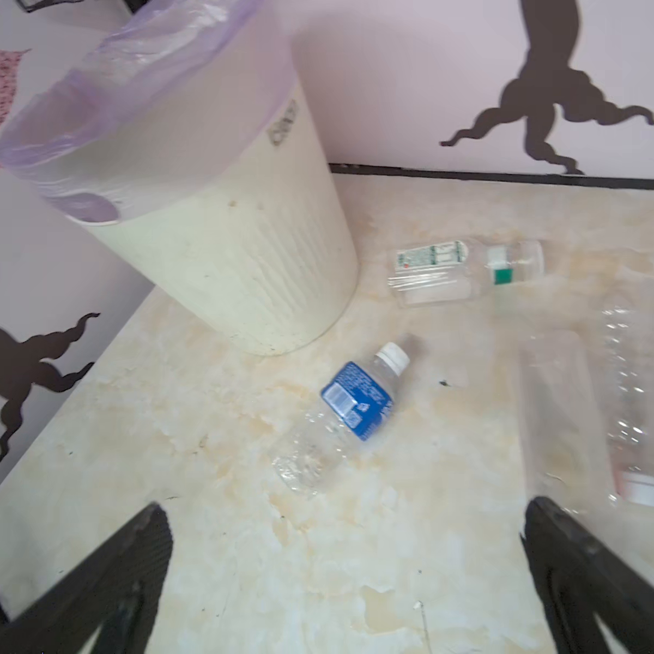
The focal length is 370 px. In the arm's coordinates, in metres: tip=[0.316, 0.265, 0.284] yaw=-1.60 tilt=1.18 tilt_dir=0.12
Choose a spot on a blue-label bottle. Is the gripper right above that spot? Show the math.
Blue-label bottle: at (356, 402)
Going straight down, the gripper lands at: (456, 592)
Offset right in the image: about -0.058 m
Offset up in the image: about 0.132 m
Image right, in the arm's axes = (cos(yaw), sin(yaw)) = (cos(-1.60), sin(-1.60)) = (-0.029, -1.000)
Image up, in the arm's axes = (-sin(yaw), cos(yaw)) = (1.000, -0.029)
Move = offset right * image right + offset up * image up = -0.058 * (-0.029, -1.000) + 0.132 * (1.000, -0.029) = (0.134, 0.054) m
New position = tip + move = (0.316, 0.265) + (0.134, 0.054) = (0.450, 0.319) m
Distance to move = sqrt(0.134^2 + 0.054^2) = 0.144 m
Lined up (within 0.02 m)? 0.144 >= 0.02, so no
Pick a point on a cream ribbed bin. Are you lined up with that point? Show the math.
Cream ribbed bin: at (233, 254)
Going straight down, the gripper lands at: (456, 592)
Offset right in the image: about -0.133 m
Offset up in the image: about 0.225 m
Image right, in the arm's axes = (cos(yaw), sin(yaw)) = (cos(-1.60), sin(-1.60)) = (-0.029, -1.000)
Image up, in the arm's axes = (-sin(yaw), cos(yaw)) = (1.000, -0.029)
Move = offset right * image right + offset up * image up = -0.133 * (-0.029, -1.000) + 0.225 * (1.000, -0.029) = (0.229, 0.126) m
New position = tip + move = (0.316, 0.265) + (0.229, 0.126) = (0.545, 0.391) m
Distance to move = sqrt(0.229^2 + 0.126^2) = 0.261 m
Lined up (within 0.02 m)? 0.261 >= 0.02, so no
